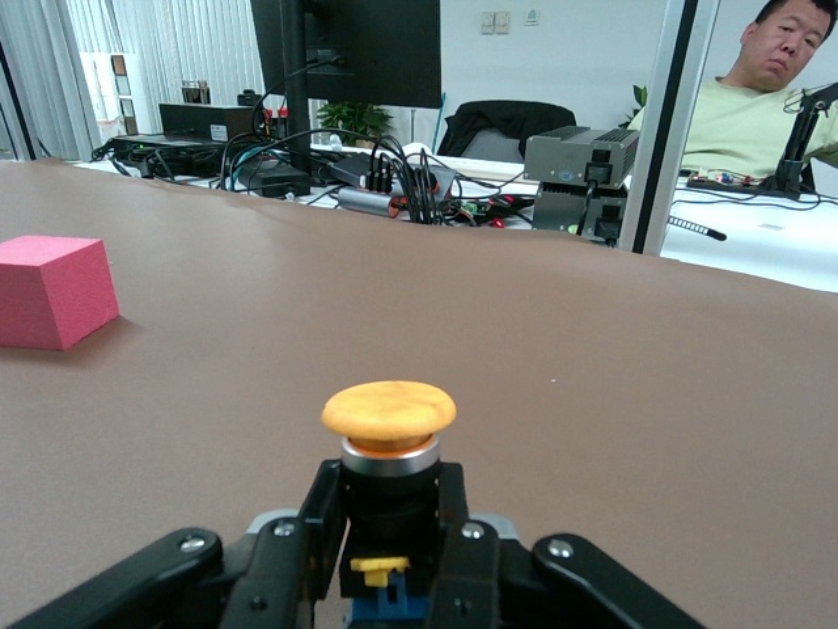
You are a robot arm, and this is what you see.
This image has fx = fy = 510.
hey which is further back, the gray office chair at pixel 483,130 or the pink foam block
gray office chair
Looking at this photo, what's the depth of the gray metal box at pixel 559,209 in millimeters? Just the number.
645
